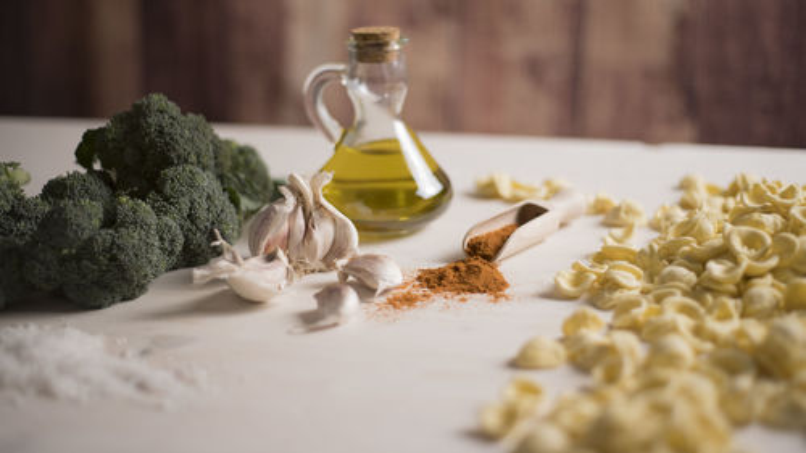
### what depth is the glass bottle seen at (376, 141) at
It's roughly 77.5 centimeters from the lens.

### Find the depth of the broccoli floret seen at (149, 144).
Approximately 74.7 centimeters.

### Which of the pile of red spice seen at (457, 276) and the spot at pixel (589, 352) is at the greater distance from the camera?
That's the pile of red spice seen at (457, 276).

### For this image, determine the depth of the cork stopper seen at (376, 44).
The camera is 75.0 centimeters from the cork stopper seen at (376, 44).

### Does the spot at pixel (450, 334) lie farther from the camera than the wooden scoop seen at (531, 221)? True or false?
false

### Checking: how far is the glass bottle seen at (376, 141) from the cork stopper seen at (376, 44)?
Around 6.0 centimeters.

